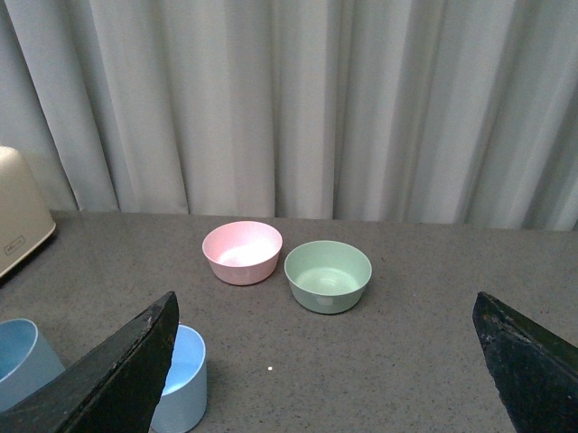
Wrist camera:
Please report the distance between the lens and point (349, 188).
I'd say 702 millimeters.
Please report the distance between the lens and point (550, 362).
I'd say 73 millimeters.
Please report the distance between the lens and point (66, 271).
I'd say 558 millimeters.
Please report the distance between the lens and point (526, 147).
I'd say 609 millimeters.
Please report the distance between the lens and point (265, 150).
I'd say 641 millimeters.
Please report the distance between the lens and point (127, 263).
I'd say 574 millimeters.
